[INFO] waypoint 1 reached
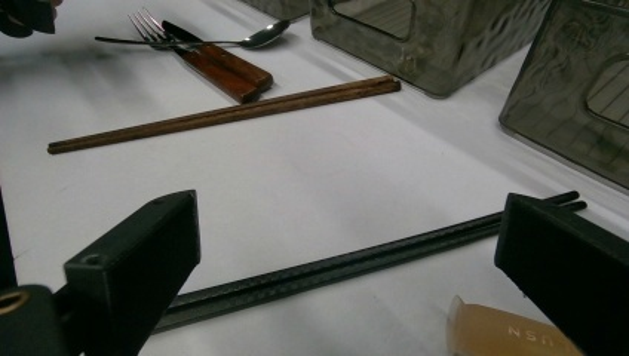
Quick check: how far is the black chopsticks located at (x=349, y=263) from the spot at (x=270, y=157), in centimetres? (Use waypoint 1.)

8.5

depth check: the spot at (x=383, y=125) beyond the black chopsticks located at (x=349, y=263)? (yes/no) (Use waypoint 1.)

yes

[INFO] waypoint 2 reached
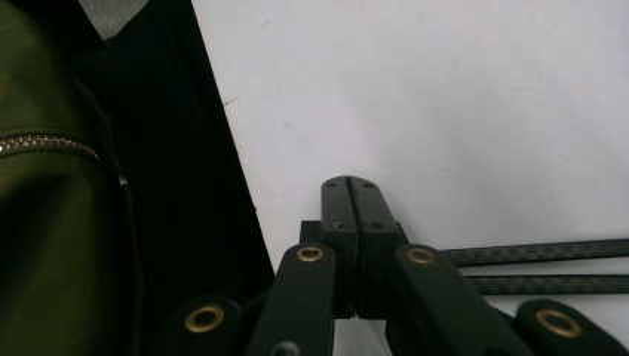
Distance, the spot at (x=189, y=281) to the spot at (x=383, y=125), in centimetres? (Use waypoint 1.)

14.7

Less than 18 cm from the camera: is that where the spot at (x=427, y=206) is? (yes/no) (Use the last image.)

yes

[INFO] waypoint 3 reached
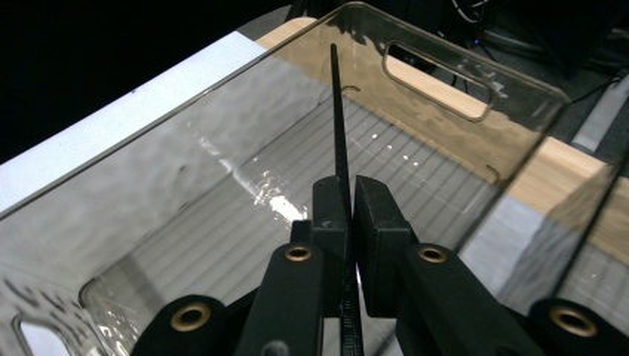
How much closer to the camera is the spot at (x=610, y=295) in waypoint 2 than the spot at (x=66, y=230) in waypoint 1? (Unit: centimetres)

8.9

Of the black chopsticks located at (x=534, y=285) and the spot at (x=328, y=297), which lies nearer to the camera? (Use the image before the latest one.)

spot at (x=328, y=297)

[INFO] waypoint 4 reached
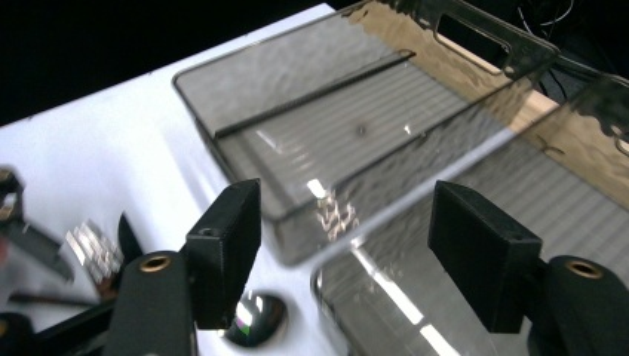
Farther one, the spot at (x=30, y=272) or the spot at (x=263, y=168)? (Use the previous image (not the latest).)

spot at (x=263, y=168)

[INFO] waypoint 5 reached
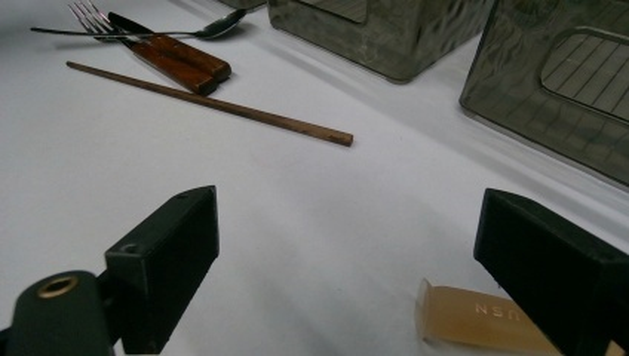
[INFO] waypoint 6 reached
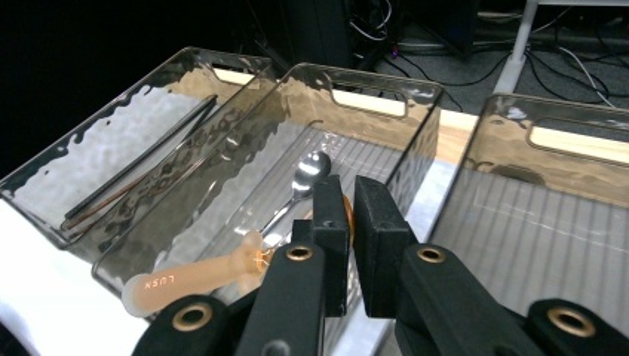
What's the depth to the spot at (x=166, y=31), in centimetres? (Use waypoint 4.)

56.7

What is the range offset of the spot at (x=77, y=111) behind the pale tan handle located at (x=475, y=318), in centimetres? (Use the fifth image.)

11.5

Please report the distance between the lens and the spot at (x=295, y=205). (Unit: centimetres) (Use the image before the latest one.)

16.2

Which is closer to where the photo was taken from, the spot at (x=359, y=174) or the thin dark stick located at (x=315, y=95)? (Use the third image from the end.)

spot at (x=359, y=174)

